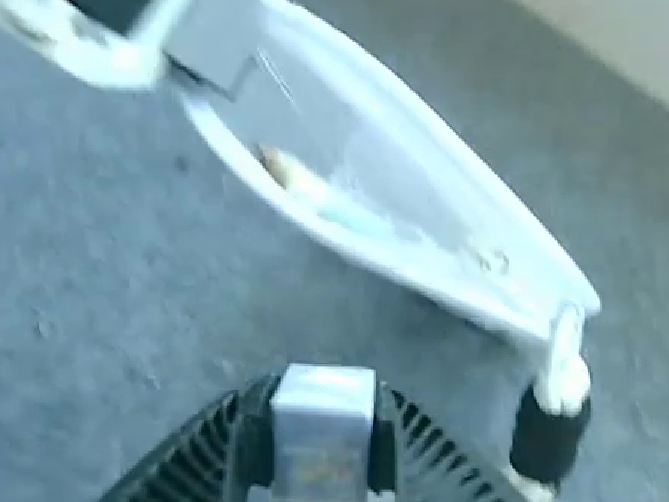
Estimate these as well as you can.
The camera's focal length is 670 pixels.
Operator: I want to know how far the printed label located at (313,490) is from the camera. A rough figure will do.
Robot: ~5 inches
Operator: For this image, is the camera closer to the surface at (629,56) or not, when compared with the surface at (189,355)? Answer yes or no.
Robot: no
Operator: Depth estimate for the surface at (279,330), please. A rough figure will do.
Robot: ~13 inches
